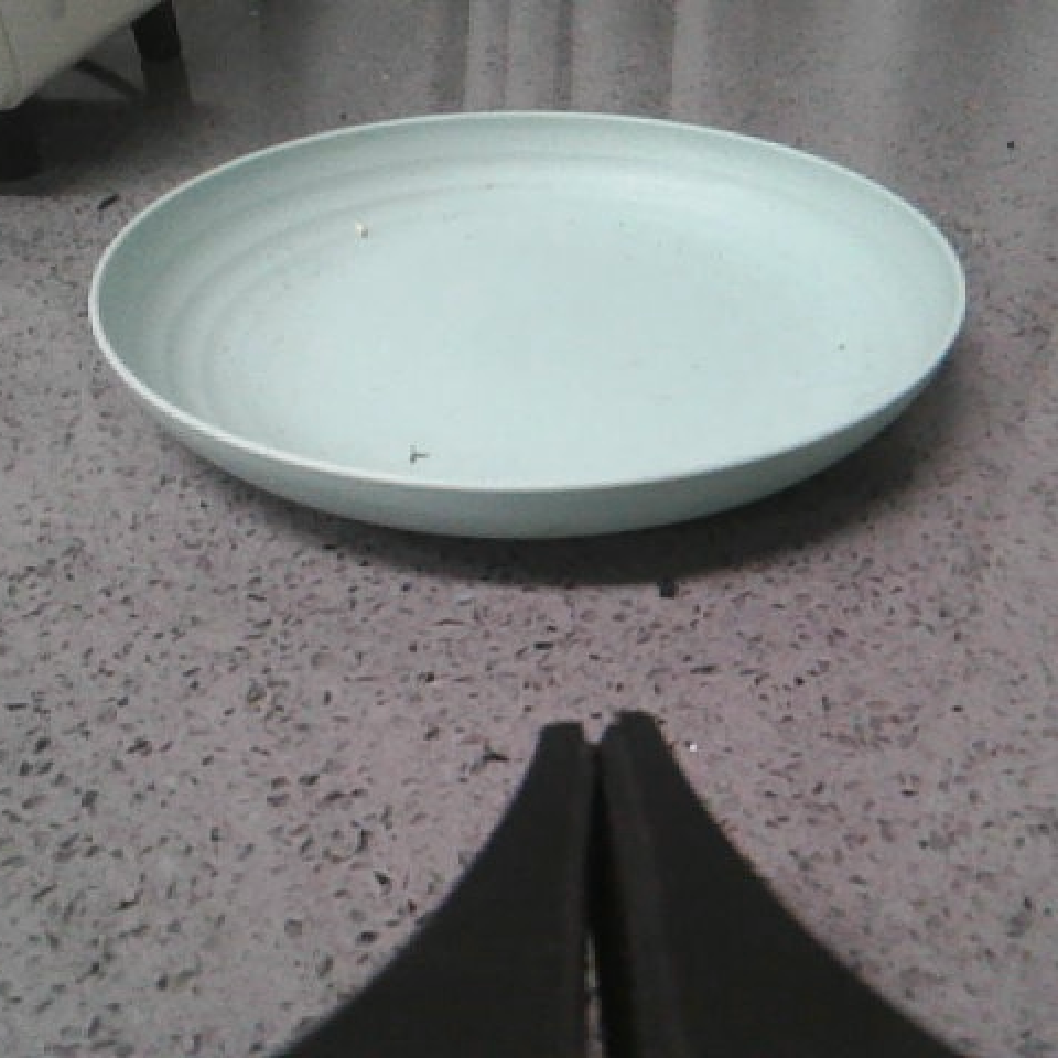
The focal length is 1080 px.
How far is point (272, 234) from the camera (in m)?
0.304
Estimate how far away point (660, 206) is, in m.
0.333
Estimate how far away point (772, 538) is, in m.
0.217
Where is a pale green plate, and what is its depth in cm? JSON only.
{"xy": [472, 325], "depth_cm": 28.0}
